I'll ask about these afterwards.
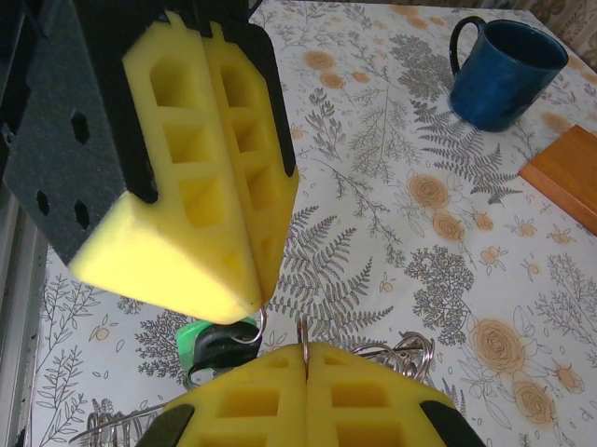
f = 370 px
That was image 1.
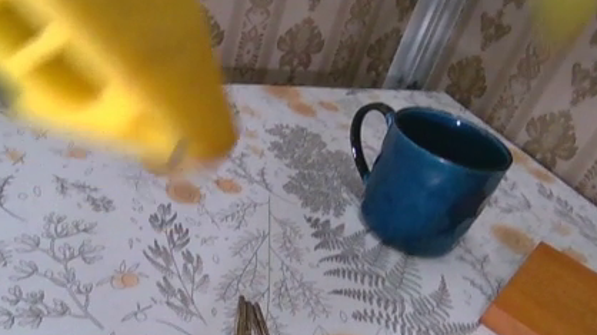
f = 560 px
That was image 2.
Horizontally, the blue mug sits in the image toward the right.
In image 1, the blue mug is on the right.
